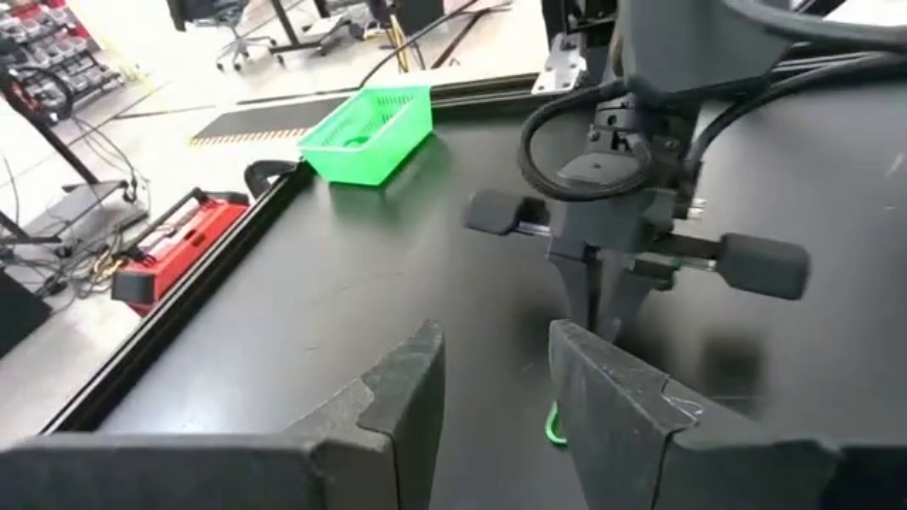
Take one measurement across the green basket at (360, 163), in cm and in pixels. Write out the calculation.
Actual size: about 16.8 cm
Edges: (322, 176), (428, 86)
Size in pixels = sqrt((428 - 322)^2 + (176 - 86)^2) = 139 px
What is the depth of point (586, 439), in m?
0.083
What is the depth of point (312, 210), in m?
0.528
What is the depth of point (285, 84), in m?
3.645
